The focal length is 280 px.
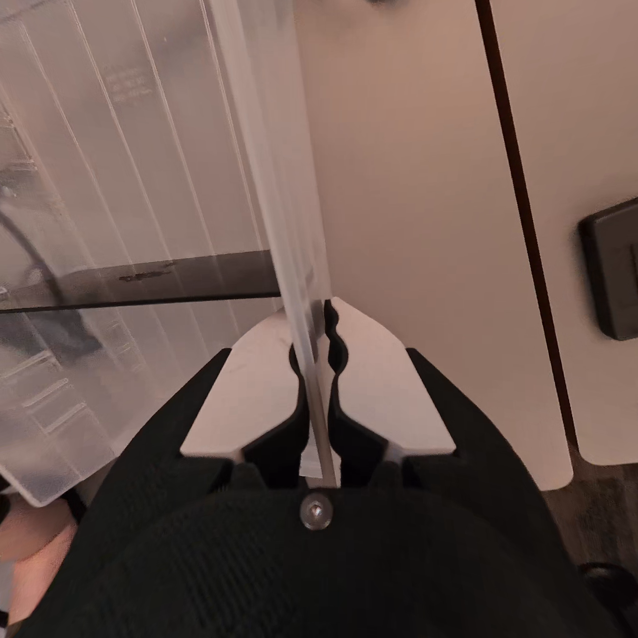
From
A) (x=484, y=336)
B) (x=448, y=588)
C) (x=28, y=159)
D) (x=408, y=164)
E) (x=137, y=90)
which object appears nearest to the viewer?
(x=448, y=588)

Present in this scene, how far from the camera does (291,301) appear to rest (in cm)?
8.9

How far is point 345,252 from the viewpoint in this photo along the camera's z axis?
0.29 metres

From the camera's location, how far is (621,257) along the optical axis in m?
0.25

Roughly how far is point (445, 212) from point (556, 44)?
146 mm

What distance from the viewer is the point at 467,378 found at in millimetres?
308

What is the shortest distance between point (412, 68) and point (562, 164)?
0.521 feet

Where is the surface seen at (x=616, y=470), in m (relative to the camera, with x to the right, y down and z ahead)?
(1.111, 0.564, 1.029)

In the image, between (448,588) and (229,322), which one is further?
(229,322)

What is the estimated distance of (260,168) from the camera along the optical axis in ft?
0.23

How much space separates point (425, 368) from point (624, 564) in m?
1.92

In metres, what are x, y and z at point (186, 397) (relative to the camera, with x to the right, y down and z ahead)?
(-0.037, 0.022, 0.078)

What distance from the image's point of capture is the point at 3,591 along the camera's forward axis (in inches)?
70.64

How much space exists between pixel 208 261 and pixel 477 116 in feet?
0.82

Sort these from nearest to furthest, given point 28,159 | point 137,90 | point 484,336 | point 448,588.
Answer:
point 448,588, point 137,90, point 28,159, point 484,336

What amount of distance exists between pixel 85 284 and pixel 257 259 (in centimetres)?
11.7

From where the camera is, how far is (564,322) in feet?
0.97

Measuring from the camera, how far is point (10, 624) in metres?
0.46

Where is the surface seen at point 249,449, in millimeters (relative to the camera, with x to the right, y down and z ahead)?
(-16, 30, 65)

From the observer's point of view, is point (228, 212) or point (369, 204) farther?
point (369, 204)

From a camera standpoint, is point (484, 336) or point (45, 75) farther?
point (484, 336)

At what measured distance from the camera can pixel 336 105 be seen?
25.2 centimetres

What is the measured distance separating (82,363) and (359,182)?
29.1cm
